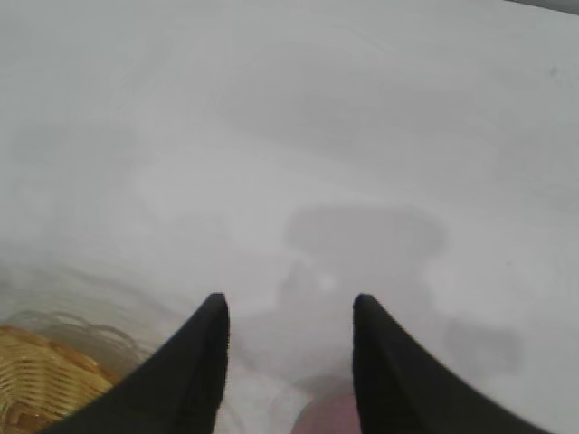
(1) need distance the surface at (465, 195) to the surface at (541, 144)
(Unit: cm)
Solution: 5.3
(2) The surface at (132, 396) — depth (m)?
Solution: 0.075
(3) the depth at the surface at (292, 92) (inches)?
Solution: 12.1
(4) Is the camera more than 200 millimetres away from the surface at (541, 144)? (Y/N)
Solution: Y.
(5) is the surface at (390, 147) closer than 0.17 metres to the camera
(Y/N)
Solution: N.
